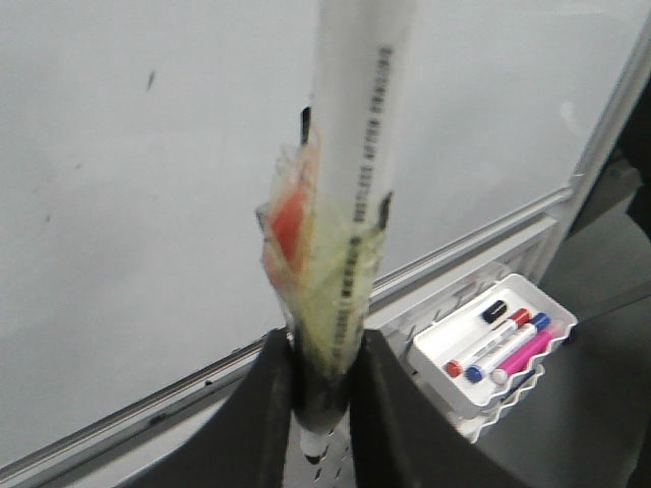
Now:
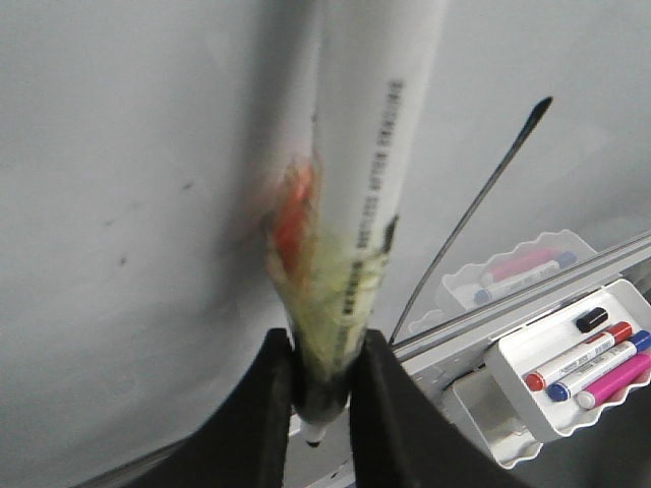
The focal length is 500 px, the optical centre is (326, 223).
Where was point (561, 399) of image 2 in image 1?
[478, 378]
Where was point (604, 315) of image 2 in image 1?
[504, 306]
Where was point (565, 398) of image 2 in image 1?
[480, 377]
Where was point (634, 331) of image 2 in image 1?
[532, 315]
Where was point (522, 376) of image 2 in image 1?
[442, 367]
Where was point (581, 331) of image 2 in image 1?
[486, 323]
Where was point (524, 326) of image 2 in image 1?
[435, 325]
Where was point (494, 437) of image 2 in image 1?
hidden
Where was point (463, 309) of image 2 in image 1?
hidden
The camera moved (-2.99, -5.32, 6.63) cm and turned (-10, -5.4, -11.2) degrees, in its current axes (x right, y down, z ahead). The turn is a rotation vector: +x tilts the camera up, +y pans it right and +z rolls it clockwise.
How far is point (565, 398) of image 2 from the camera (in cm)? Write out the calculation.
Match in image 1: (480, 377)
Lens distortion: small
With the camera's turn undone = (480, 377) rotated by (10, 5.4, 11.2) degrees = (501, 320)
Parallax in y = 320 - 398 = -78 px
Pixels from centre = 320 - 223 = 97 px
Depth = (focal length * move down - pixels from centre * move ahead) / parallax = (500 * (-5.32) - 97 * 6.63) / (-78) = (-2660 - 643.11) / (-78) = -3303.11 / (-78) = 42.3 cm
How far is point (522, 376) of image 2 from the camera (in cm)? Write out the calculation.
Match in image 1: (442, 367)
Lens distortion: small
With the camera's turn undone = (442, 367) rotated by (10, 5.4, 11.2) degrees = (466, 303)
Parallax in y = 303 - 376 = -73 px
Pixels from centre = 303 - 223 = 80 px
Depth = (focal length * move down - pixels from centre * move ahead) / parallax = (500 * (-5.32) - 80 * 6.63) / (-73) = (-2660 - 530.4) / (-73) = -3190.4 / (-73) = 43.7 cm
